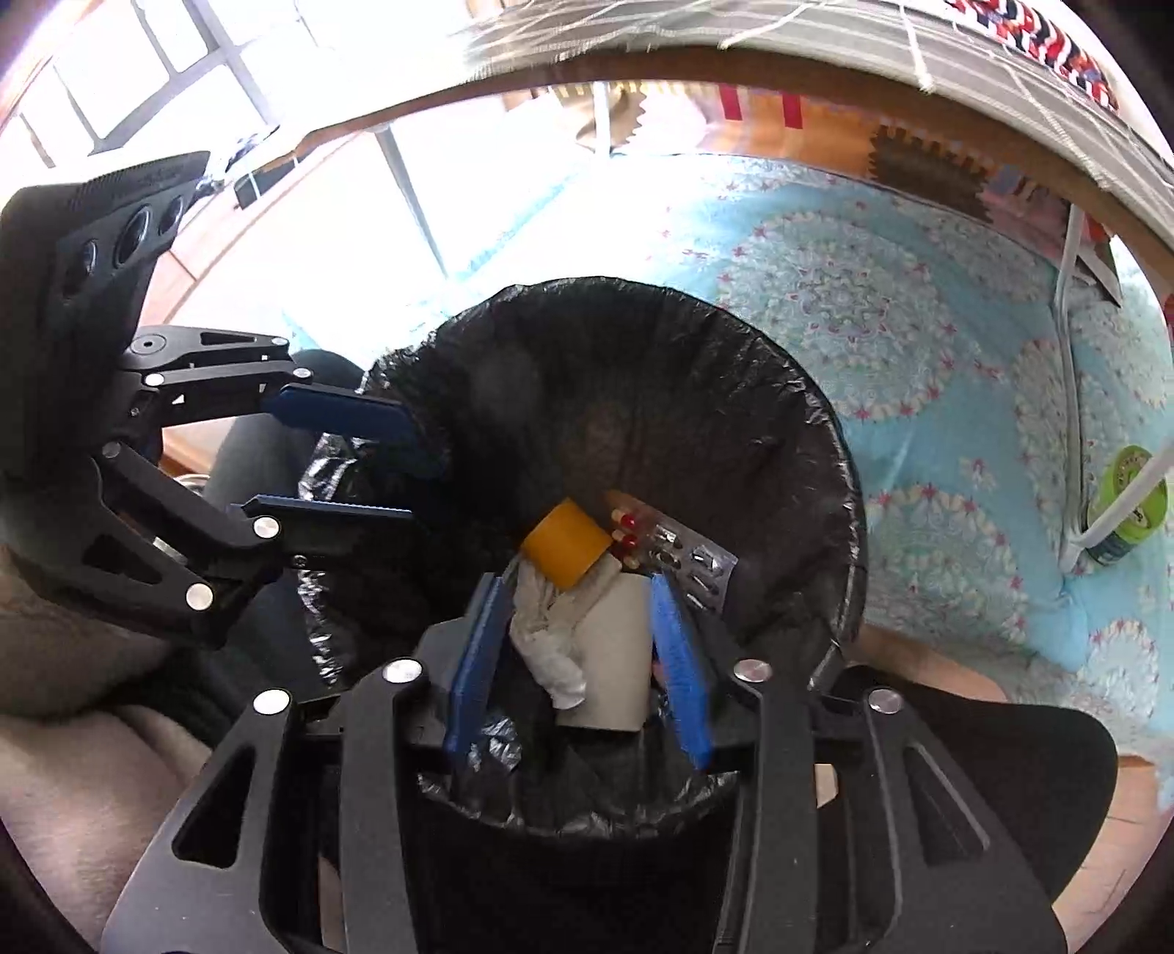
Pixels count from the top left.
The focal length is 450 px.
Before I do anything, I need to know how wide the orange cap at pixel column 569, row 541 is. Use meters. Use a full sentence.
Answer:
The span of the orange cap at pixel column 569, row 541 from edge to edge is 0.045 meters.
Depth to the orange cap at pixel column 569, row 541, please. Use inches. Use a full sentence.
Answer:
The orange cap at pixel column 569, row 541 has a depth from the camera of 10.7 inches.
